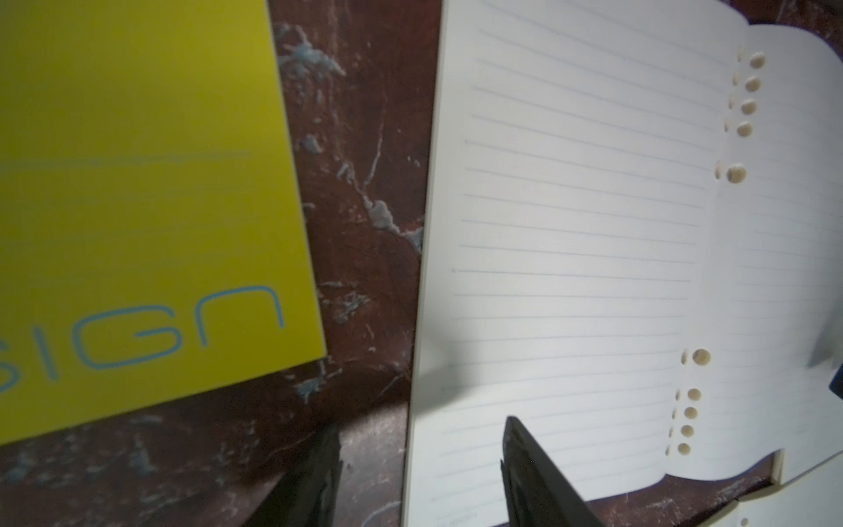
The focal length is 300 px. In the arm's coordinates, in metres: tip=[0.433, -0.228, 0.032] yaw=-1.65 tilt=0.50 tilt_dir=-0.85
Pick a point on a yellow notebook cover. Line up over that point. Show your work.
Yellow notebook cover: at (159, 297)
Going straight down, the gripper lands at: (410, 411)
Error right in the picture ≈ -0.068 m
Error up in the picture ≈ 0.045 m
Picture right, in the arm's axes = (cos(yaw), sin(yaw)) = (cos(-1.65), sin(-1.65)) = (-0.079, -0.997)
Picture up, in the arm's axes = (-sin(yaw), cos(yaw)) = (0.997, -0.079)
Move = error right · picture right + error up · picture up = -0.068 · (-0.079, -0.997) + 0.045 · (0.997, -0.079) = (0.050, 0.064) m
New position = tip + move = (0.433, -0.228) + (0.050, 0.064) = (0.483, -0.164) m
Distance to move = √(0.050² + 0.064²) = 0.081 m
Lined up before the move (within 0.02 m)? 0.081 ≥ 0.02, so no
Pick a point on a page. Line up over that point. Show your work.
Page: at (581, 97)
Going straight down, the gripper lands at: (410, 411)
Error right in the picture ≈ 0.066 m
Error up in the picture ≈ 0.106 m
Picture right, in the arm's axes = (cos(yaw), sin(yaw)) = (cos(-1.65), sin(-1.65)) = (-0.079, -0.997)
Picture up, in the arm's axes = (-sin(yaw), cos(yaw)) = (0.997, -0.079)
Move = error right · picture right + error up · picture up = 0.066 · (-0.079, -0.997) + 0.106 · (0.997, -0.079) = (0.100, -0.074) m
New position = tip + move = (0.433, -0.228) + (0.100, -0.074) = (0.533, -0.302) m
Distance to move = √(0.100² + (-0.074)²) = 0.124 m
Lined up before the move (within 0.02 m)? 0.124 ≥ 0.02, so no
